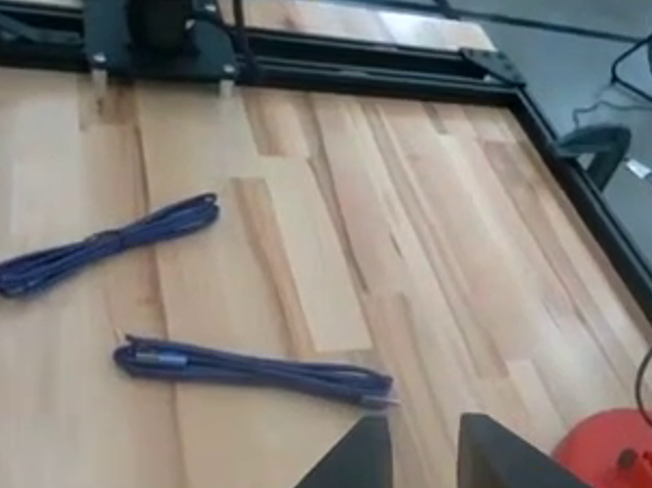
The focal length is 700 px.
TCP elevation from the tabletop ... 11 inches.
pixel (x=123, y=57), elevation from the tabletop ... 1 inch.
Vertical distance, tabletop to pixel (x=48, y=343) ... 0 inches.
